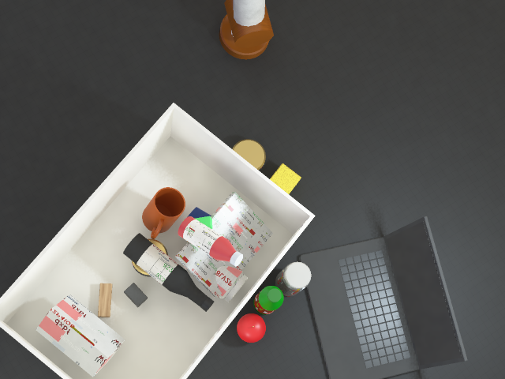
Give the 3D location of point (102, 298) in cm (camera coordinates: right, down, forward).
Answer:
(-34.4, 24.9, 204.7)

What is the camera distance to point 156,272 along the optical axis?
78.80 inches

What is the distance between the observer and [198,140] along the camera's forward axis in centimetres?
204.6

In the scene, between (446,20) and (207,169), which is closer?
(207,169)

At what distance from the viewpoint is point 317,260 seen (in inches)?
84.23

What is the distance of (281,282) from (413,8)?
83.5cm

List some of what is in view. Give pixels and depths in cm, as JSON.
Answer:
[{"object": "block", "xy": [136, 294], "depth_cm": 204.3}, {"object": "laptop", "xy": [383, 305], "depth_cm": 213.3}]

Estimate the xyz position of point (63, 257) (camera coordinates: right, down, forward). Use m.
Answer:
(-0.439, 0.159, 2.069)

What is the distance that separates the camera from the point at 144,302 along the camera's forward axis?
6.800 ft

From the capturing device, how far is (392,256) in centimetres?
214.6

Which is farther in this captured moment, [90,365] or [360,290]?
[360,290]

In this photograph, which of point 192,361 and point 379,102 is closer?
point 192,361

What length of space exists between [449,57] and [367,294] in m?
0.67

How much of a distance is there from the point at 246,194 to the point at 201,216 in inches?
5.49

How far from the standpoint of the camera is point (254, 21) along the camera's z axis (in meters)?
2.09

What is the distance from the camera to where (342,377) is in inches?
81.90

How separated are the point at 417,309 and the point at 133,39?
3.136ft

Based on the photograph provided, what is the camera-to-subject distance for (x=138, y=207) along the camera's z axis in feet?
6.97
